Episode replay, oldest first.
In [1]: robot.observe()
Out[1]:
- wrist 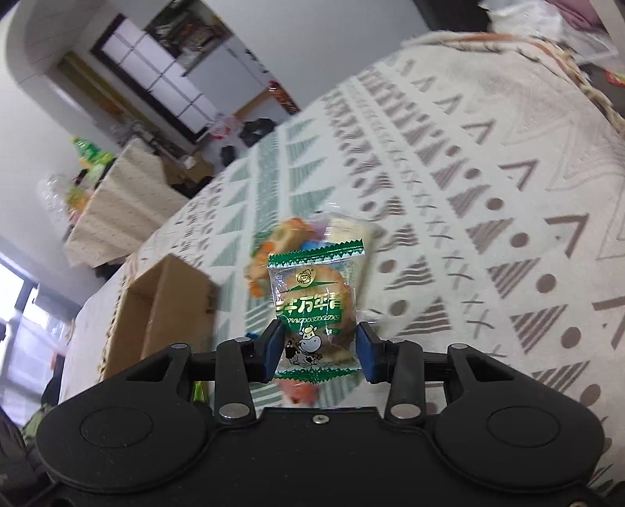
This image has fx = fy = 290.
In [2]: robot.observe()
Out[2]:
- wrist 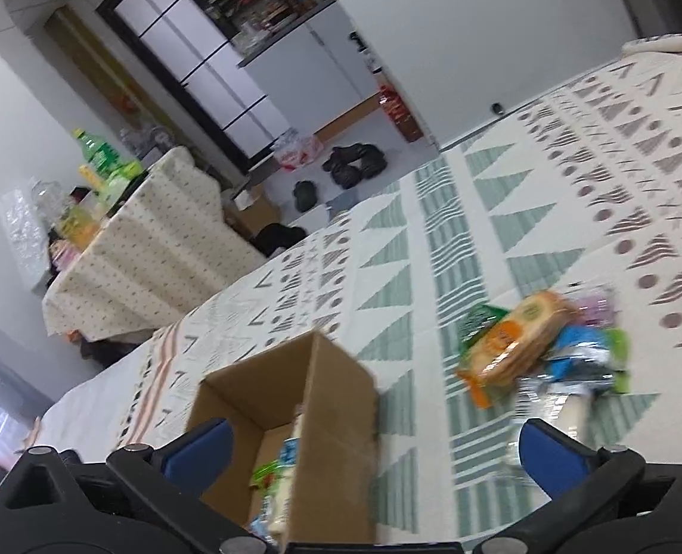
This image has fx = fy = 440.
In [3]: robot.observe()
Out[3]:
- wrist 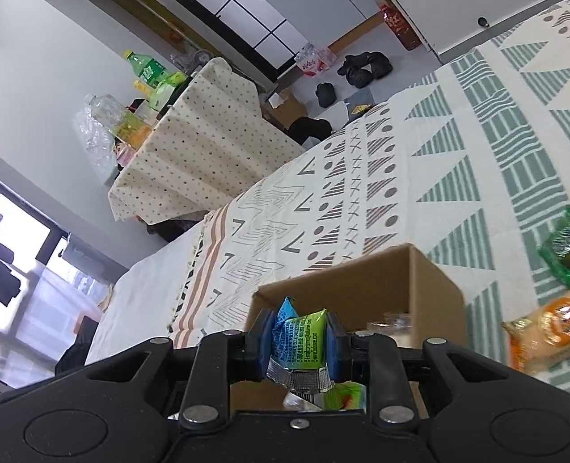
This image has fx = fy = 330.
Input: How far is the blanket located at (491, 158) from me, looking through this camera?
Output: About 11.2 inches.
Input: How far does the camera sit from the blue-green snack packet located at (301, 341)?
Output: The camera is 4.8 inches from the blue-green snack packet located at (301, 341).
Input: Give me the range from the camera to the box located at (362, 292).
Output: That's 9.2 inches.
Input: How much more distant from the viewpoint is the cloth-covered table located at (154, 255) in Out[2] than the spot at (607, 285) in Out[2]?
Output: The cloth-covered table located at (154, 255) in Out[2] sits 26.2 inches further back.
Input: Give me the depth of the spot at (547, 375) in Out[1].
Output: Maybe 5.4 inches.
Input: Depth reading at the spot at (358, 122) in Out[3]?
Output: It's roughly 20.6 inches from the lens.
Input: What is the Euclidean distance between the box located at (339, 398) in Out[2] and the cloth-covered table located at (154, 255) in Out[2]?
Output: Best guess: 30.7 inches.
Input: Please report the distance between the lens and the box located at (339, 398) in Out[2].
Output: Estimated at 12.4 inches.
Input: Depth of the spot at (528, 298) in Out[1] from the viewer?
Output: I'd say 6.7 inches.
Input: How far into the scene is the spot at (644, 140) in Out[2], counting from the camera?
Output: Estimated at 14.7 inches.
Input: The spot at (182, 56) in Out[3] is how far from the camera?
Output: 106.4 inches from the camera.
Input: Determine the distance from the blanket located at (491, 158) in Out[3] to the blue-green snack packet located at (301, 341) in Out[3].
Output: Looks like 11.2 inches.
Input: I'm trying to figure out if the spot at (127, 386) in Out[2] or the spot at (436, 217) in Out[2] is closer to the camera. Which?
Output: the spot at (436, 217) in Out[2]
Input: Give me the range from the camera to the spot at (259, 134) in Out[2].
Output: Close to 127.9 inches.
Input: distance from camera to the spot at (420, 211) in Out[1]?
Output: 10.9 inches from the camera.
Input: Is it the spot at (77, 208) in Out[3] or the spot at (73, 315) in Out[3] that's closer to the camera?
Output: the spot at (77, 208) in Out[3]
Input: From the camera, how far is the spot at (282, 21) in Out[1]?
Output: The spot at (282, 21) in Out[1] sits about 41.6 inches away.
